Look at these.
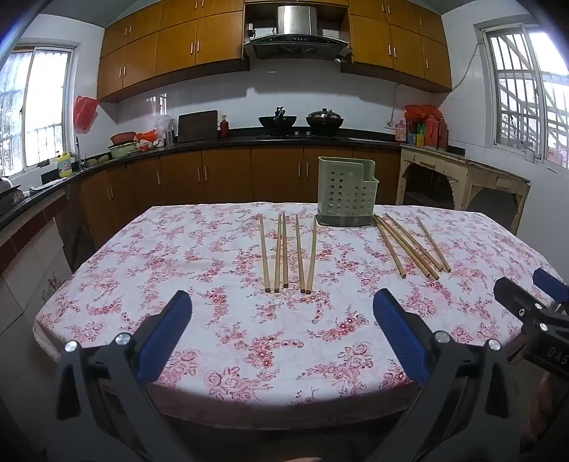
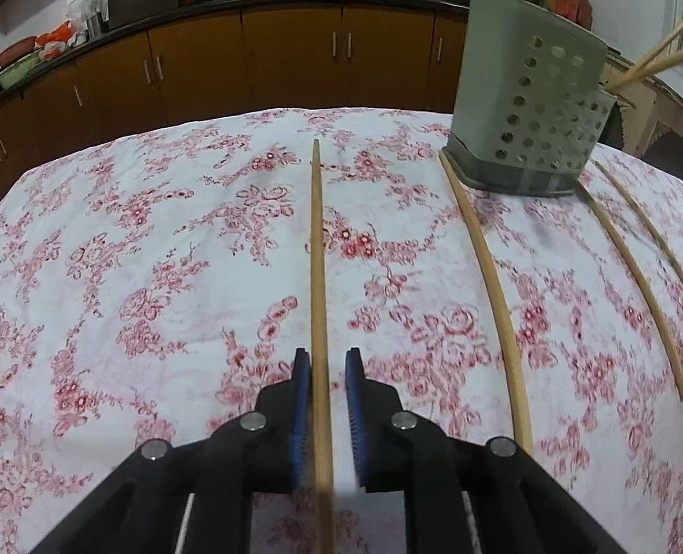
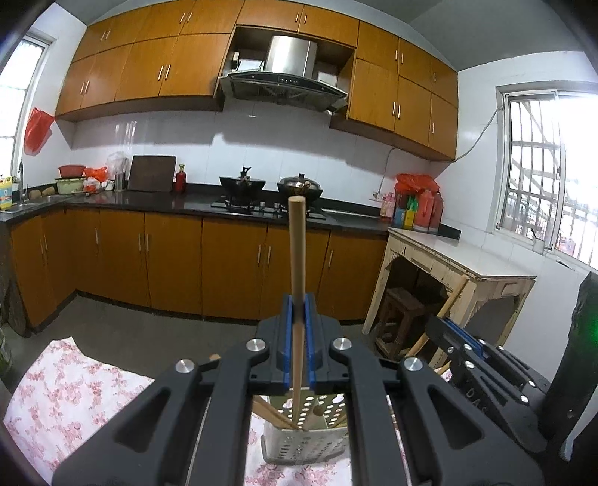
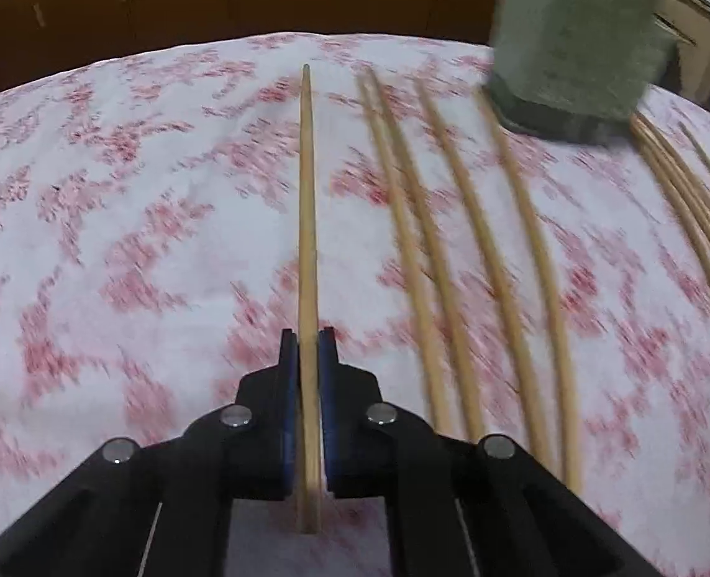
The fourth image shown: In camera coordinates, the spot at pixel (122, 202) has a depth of 16 cm.
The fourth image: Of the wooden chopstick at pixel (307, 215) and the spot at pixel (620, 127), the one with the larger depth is the spot at pixel (620, 127).
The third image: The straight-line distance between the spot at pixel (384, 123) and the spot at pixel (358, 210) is 81 cm.
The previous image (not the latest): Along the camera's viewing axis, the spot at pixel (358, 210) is 198 cm out.
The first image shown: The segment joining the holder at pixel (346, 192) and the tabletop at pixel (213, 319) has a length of 36 cm.
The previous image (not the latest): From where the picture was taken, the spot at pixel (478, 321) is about 123 cm away.
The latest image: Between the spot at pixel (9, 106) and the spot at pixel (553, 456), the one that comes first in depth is the spot at pixel (553, 456).
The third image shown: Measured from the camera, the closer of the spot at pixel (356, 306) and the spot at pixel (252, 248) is the spot at pixel (252, 248).
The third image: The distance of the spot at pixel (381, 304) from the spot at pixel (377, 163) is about 122 cm.
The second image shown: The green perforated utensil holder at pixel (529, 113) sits 17 cm from the camera.
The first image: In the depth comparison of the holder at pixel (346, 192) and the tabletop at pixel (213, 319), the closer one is the tabletop.
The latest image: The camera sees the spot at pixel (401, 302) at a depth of 15 cm.
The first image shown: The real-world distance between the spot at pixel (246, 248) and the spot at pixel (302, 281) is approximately 14 cm.
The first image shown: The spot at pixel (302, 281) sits 31 cm from the camera.
